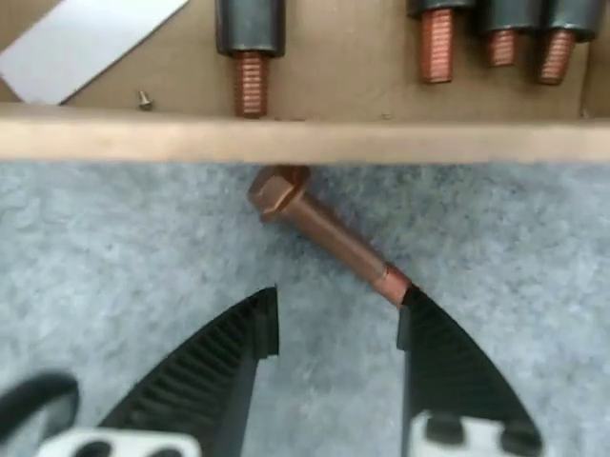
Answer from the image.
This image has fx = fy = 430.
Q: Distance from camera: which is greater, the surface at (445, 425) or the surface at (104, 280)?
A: The surface at (104, 280) is deeper.
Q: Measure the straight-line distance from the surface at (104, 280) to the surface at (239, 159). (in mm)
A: Approximately 88 mm.
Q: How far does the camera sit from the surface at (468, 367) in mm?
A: Around 96 mm.
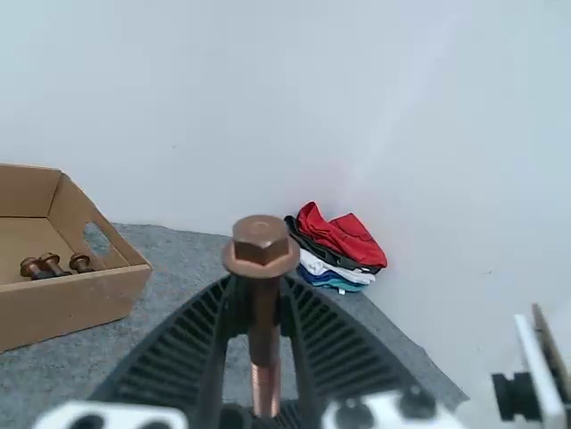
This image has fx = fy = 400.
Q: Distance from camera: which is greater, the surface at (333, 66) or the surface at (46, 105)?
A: The surface at (333, 66) is deeper.
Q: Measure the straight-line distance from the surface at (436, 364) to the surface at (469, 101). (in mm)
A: Approximately 454 mm.
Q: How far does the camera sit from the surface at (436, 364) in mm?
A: Around 695 mm.
